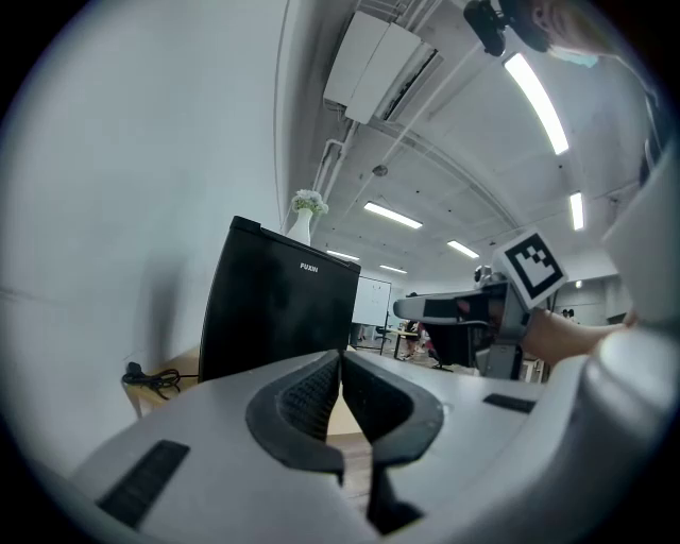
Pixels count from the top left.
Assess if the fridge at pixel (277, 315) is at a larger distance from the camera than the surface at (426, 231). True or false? false
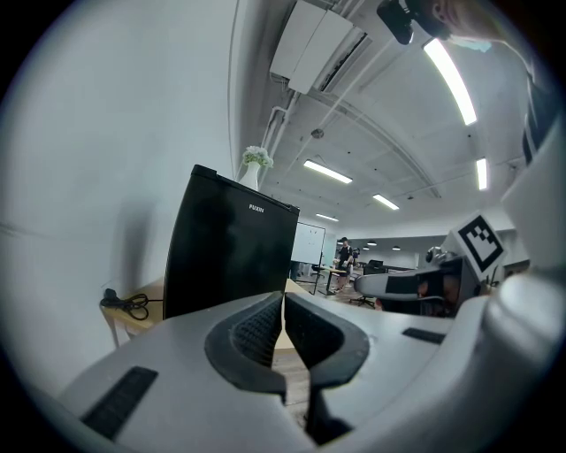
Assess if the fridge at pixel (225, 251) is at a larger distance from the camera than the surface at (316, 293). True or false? false
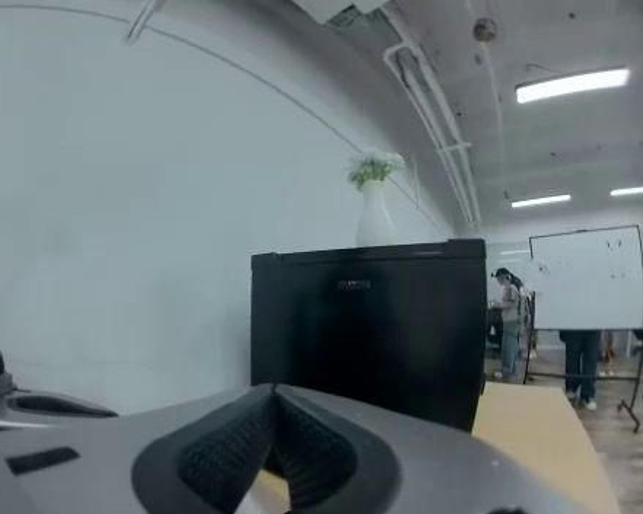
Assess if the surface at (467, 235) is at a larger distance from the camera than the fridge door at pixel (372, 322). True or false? true
